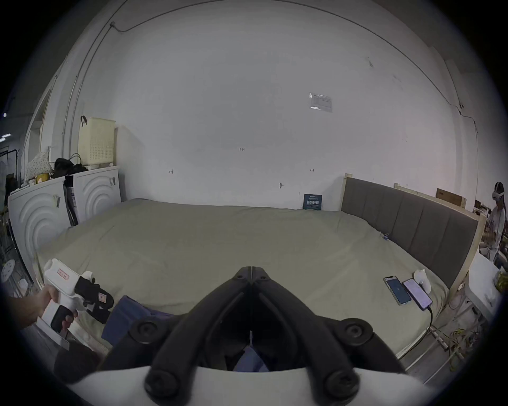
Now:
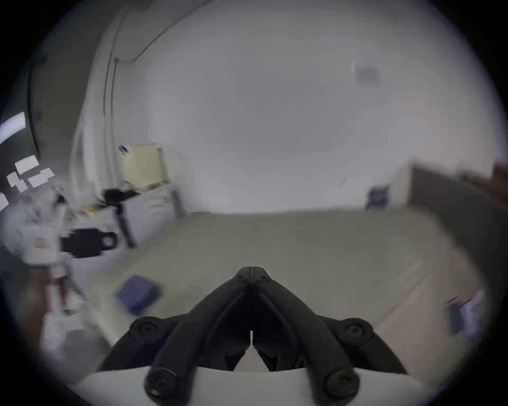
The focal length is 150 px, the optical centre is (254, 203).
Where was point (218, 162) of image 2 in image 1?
[169, 151]
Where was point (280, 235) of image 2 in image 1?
[218, 222]
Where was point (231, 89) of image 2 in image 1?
[199, 85]
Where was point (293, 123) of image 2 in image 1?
[245, 126]
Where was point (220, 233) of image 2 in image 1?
[161, 216]
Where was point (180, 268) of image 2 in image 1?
[122, 243]
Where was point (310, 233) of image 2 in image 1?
[246, 222]
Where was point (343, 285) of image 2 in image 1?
[274, 261]
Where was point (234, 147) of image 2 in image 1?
[187, 138]
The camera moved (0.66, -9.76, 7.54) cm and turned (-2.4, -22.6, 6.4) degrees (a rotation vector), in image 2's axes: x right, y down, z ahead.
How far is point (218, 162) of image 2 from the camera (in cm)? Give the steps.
In image 1: (169, 151)
Lens distortion: too large to triangulate
Depth ≈ 125.2 cm
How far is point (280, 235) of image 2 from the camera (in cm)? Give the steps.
In image 1: (218, 222)
Lens distortion: small
Without the rotation = (218, 222) rotated by (2.4, 22.6, -6.4) degrees = (280, 216)
Disparity in y = 216 - 235 = -19 px
Pixels from centre = 216 - 203 = 13 px
Depth = (focal length * move down - pixels from centre * move ahead) / disparity = (150 * (-9.76) - 13 * 7.54) / (-19) = (-1464 - 98.02) / (-19) = -1562.02 / (-19) = 82.2 cm
